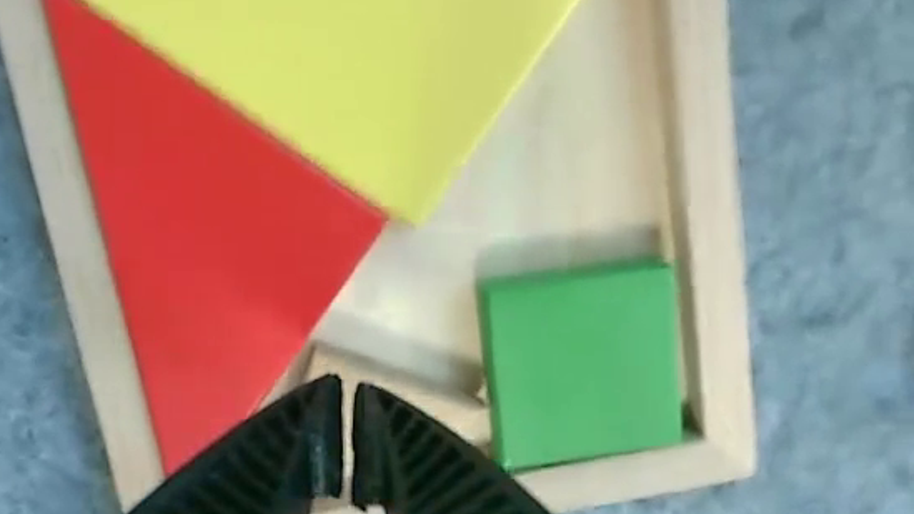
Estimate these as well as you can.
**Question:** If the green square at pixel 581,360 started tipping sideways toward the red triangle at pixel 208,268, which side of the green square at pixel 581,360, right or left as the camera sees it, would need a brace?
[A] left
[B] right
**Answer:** [A]

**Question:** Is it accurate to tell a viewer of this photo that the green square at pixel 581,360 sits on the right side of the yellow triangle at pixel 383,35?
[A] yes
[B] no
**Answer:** [A]

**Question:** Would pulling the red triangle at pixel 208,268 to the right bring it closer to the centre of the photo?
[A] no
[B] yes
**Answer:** [B]

